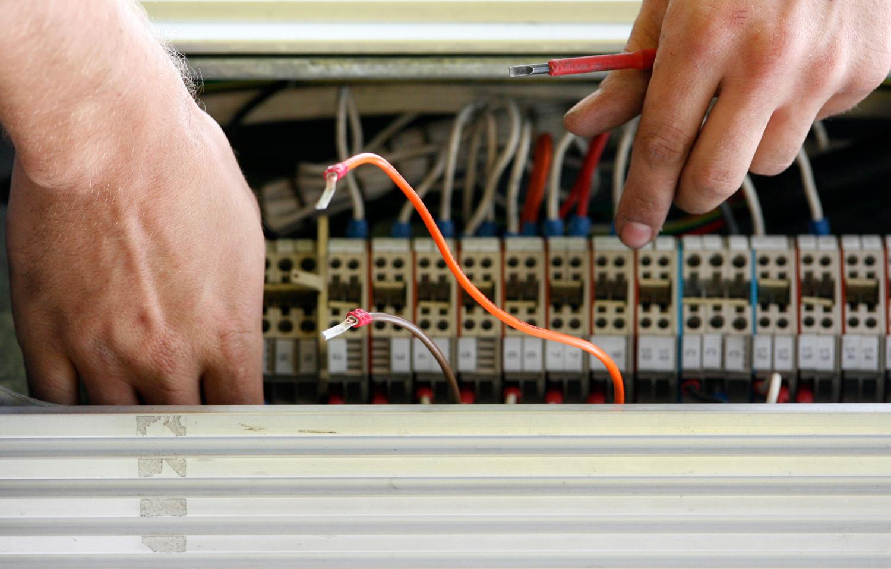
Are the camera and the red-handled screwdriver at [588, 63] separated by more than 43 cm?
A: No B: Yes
A
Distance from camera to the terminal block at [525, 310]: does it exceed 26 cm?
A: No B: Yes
B
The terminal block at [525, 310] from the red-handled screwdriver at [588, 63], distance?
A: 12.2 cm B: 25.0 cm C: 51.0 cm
A
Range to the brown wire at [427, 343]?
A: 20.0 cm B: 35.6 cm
B
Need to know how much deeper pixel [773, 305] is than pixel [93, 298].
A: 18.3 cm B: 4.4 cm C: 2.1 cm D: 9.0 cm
D
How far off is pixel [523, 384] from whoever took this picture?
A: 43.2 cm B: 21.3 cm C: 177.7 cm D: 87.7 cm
A
